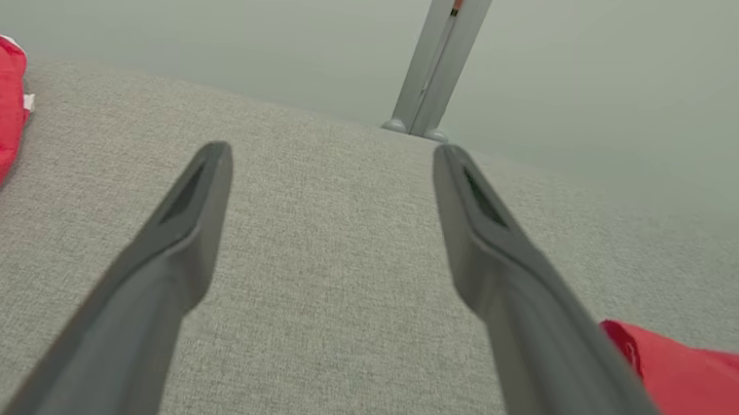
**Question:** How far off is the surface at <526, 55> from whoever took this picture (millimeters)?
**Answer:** 737 millimeters.

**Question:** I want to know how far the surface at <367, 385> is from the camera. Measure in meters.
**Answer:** 0.237 meters.

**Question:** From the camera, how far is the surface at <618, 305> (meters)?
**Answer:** 0.338 meters.

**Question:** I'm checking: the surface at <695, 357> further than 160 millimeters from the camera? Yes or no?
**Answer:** Yes.

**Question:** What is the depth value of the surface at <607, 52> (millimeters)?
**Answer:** 740 millimeters.

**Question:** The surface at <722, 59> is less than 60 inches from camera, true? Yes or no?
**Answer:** Yes.

